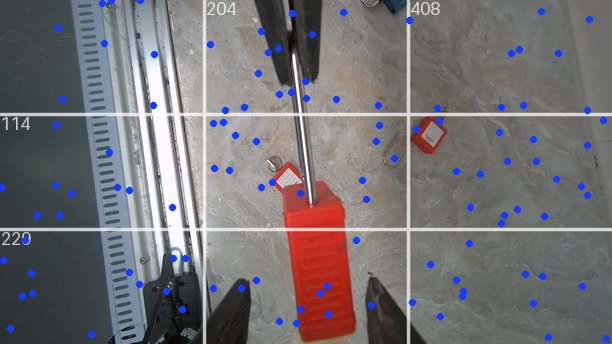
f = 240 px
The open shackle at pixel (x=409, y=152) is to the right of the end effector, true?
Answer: Yep.
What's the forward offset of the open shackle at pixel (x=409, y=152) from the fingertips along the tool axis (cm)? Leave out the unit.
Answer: 30.5
